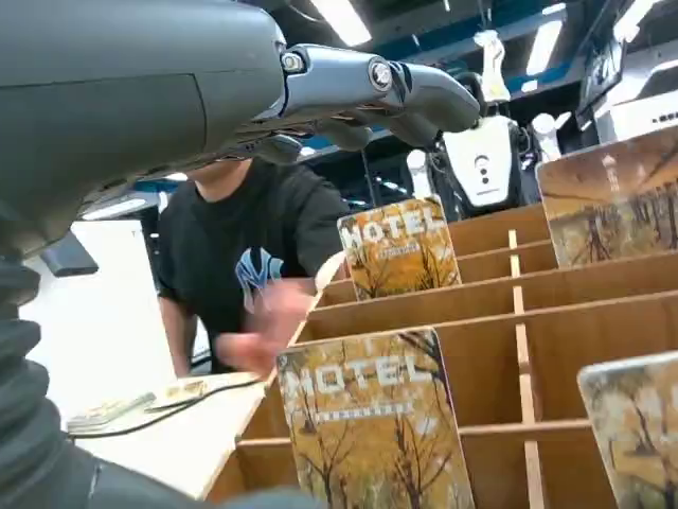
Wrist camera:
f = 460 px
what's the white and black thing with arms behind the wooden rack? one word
robot

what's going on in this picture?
a dark robot hand reaches over a wooden rack holding autumn-tree cards, with a person in a black t-shirt and a white and black robot behind it.

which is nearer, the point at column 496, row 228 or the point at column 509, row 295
The point at column 509, row 295

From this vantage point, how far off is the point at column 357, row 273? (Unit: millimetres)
About 168 millimeters

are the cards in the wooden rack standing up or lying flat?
standing up

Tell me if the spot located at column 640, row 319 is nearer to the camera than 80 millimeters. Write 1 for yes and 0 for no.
0

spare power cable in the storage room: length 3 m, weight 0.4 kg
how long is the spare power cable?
3 m

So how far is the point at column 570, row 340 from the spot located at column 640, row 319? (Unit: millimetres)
About 17 millimeters

